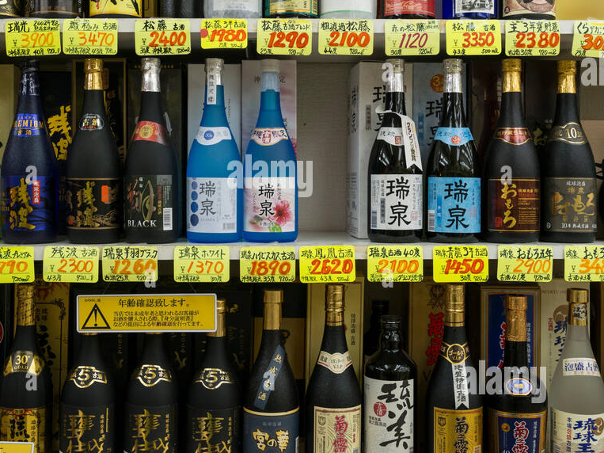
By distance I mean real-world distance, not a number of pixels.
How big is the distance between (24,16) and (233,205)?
595 millimetres

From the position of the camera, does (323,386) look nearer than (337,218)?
Yes

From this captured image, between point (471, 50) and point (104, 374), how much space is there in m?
0.98

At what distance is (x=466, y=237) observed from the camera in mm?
1277

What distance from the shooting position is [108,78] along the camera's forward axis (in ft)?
4.61

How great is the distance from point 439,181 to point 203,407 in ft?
2.17

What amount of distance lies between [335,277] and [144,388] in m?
0.47

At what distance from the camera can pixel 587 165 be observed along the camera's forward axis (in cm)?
133

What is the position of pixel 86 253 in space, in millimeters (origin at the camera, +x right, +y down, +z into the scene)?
(-400, 49, 1165)

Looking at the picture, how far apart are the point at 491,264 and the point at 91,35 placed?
90 centimetres

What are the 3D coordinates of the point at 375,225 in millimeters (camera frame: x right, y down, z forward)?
(147, -3, 1290)

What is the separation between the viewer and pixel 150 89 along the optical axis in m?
1.30

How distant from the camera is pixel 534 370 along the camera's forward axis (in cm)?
142

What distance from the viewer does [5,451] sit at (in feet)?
4.00

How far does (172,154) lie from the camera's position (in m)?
1.34

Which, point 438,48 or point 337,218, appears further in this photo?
point 337,218

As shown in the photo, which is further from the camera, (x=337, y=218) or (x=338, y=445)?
(x=337, y=218)

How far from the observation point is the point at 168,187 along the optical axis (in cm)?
126

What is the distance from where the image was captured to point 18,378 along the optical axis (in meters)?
1.31

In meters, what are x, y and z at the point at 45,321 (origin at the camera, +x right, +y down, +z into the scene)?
(-0.58, 0.22, 1.42)

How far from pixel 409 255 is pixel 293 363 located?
42 centimetres
